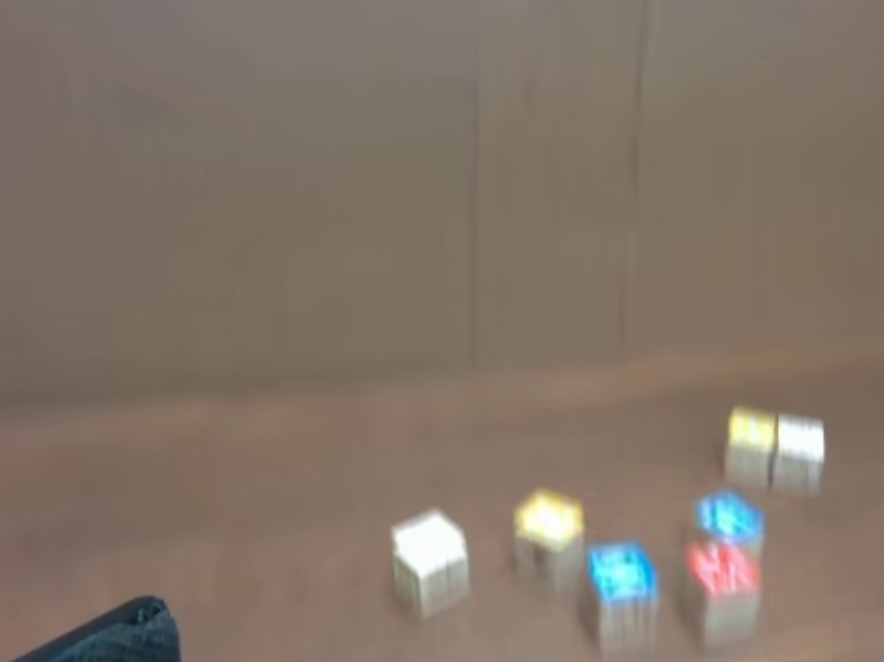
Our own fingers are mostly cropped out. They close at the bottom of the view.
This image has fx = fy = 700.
Operator check: the bird block at (427, 538) left or right of TCP? left
How far does the arm still need to advance before the fingertips are even with the bird block at (427, 538)? Round it. Say it as you would aloud. twenty-three centimetres
